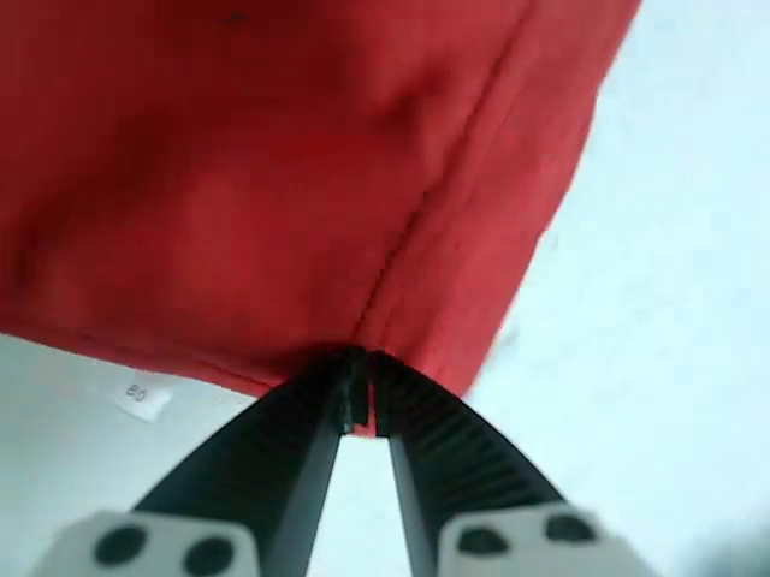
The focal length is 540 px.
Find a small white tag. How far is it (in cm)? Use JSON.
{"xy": [146, 396], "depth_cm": 14.7}
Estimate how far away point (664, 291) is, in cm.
15.3
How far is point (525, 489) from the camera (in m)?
0.09
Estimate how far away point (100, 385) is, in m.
0.15
